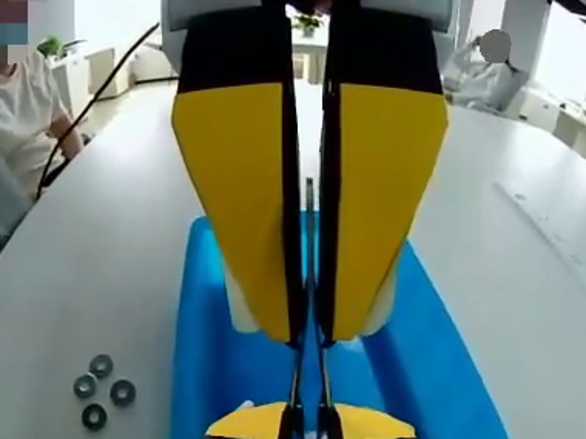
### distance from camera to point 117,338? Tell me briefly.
Estimated at 16.8 centimeters.

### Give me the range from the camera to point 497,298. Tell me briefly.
About 21.2 centimeters.

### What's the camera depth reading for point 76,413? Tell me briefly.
Looks like 12.4 centimeters.

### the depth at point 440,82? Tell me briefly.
Estimated at 5.6 centimeters.

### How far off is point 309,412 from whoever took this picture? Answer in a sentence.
It's about 13.9 centimeters away.

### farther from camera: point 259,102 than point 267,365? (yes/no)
No

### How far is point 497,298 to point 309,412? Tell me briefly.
Around 17.2 centimeters, point to point.

